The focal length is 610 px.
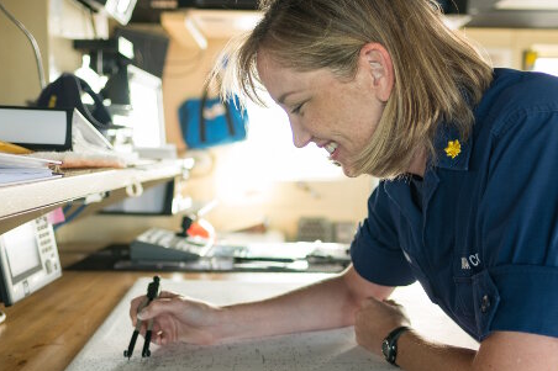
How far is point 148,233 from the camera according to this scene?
84.4 inches

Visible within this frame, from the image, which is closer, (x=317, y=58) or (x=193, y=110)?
(x=317, y=58)

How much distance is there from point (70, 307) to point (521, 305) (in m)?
1.08

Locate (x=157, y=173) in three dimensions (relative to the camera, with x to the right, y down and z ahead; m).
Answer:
(-0.32, -0.03, 1.63)

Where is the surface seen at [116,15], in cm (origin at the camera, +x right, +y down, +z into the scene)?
(-65, -68, 257)

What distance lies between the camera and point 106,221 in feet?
9.43

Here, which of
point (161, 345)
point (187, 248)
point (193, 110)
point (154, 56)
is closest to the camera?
point (161, 345)

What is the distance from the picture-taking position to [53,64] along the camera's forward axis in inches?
83.9

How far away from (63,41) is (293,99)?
4.94 ft

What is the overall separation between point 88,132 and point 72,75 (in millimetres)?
306

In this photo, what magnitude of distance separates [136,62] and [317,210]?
2127 mm

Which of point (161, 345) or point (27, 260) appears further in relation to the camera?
point (27, 260)

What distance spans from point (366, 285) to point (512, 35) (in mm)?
3664

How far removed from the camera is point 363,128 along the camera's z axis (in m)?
1.01

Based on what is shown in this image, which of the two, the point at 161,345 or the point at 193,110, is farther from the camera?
the point at 193,110

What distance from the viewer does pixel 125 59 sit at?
2.29 m

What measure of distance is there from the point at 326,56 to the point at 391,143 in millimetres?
173

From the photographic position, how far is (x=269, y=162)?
14.5 ft

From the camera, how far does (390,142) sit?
99 cm

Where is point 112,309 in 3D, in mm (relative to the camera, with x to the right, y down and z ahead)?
(-385, 291, 1413)

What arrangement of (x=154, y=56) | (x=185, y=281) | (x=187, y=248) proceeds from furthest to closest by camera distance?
(x=154, y=56)
(x=187, y=248)
(x=185, y=281)

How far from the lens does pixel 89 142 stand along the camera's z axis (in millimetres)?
1467

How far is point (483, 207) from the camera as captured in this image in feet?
2.71
